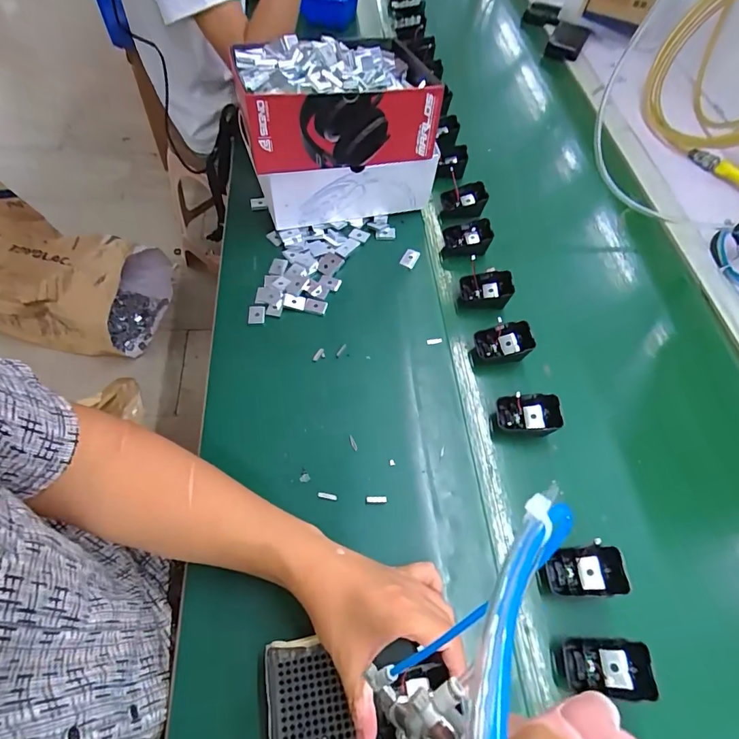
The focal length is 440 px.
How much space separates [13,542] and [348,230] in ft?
1.739

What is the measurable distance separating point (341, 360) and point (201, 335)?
990mm

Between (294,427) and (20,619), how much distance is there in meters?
0.286

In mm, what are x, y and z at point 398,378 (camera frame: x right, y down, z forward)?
(35, 10, 535)

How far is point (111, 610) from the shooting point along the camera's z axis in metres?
0.337

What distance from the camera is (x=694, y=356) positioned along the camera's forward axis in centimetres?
56.6

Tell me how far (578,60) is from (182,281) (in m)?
1.264

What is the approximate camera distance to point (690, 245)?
26.13 inches

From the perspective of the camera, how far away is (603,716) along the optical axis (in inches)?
5.81

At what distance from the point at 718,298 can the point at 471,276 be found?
351 millimetres

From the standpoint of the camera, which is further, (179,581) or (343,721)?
(179,581)

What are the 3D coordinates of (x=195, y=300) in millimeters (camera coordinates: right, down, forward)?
(-564, -224, 1416)

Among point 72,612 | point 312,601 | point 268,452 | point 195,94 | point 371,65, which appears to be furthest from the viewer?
point 195,94

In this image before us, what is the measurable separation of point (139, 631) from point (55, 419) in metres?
0.199

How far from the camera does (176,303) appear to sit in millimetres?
1418

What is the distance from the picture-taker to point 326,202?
601mm

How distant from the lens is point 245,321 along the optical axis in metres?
0.564

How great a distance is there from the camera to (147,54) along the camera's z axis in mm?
897

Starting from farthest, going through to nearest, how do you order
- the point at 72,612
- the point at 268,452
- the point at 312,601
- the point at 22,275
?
1. the point at 22,275
2. the point at 268,452
3. the point at 312,601
4. the point at 72,612

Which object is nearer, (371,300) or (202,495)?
(202,495)

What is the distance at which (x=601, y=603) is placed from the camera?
475 millimetres

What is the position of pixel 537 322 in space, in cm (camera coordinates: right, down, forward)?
(38.4, -10.7, 99.9)
